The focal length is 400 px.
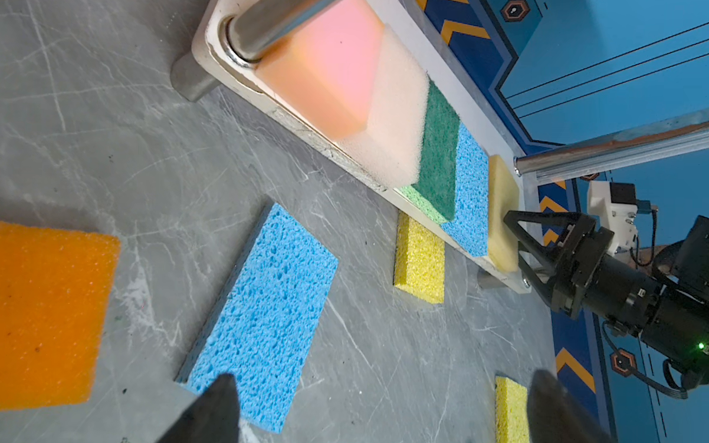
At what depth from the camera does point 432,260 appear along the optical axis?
446mm

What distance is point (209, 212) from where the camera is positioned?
27.2cm

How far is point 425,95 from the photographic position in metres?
0.338

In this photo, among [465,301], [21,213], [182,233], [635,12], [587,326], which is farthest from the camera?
[587,326]

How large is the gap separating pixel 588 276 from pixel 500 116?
0.549 meters

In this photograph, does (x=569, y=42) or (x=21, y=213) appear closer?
(x=21, y=213)

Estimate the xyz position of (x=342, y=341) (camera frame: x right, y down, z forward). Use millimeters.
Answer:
(-8, 91, 345)

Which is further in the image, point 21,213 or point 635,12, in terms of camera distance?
point 635,12

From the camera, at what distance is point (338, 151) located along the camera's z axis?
28.2cm

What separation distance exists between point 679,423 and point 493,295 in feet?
1.364

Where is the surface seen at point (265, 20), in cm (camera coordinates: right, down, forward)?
(-4.7, -9.9, 20.2)

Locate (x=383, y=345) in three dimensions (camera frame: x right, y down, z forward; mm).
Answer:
(28, 105, 384)

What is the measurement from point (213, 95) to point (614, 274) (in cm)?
39.0

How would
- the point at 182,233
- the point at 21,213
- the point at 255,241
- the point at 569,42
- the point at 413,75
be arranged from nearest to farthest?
the point at 21,213 → the point at 182,233 → the point at 255,241 → the point at 413,75 → the point at 569,42

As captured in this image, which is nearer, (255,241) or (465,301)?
(255,241)

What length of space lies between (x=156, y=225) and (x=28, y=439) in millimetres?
102

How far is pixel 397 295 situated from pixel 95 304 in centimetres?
26.8

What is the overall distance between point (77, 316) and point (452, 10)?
63.3cm

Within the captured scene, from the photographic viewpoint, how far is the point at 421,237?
1.438ft

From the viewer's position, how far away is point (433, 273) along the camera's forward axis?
44.4 centimetres

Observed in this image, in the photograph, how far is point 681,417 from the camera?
681 millimetres

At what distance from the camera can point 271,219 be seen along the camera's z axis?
0.956 feet

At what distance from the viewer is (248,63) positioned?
0.225 m
